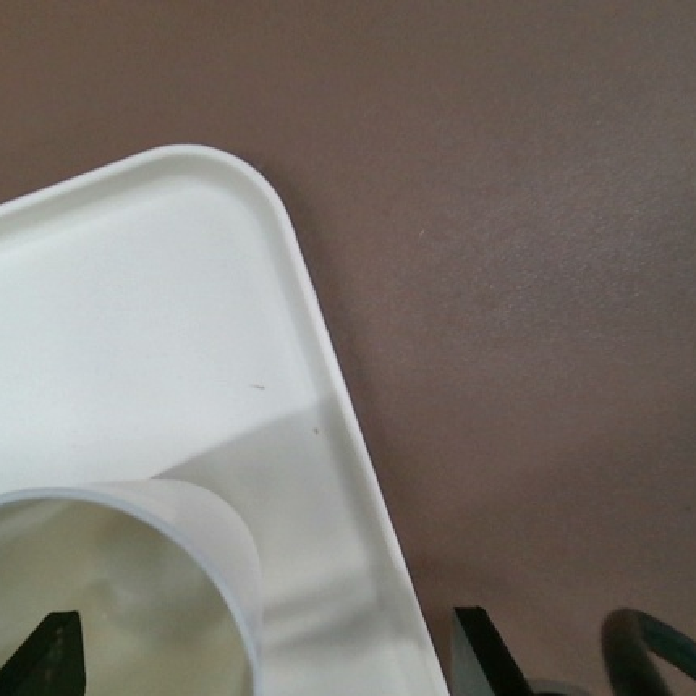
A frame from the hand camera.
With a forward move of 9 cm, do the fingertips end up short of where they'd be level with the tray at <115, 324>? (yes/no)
no
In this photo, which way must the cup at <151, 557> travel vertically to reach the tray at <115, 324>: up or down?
up
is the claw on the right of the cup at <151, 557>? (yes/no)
yes
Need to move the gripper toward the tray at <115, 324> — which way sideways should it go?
left
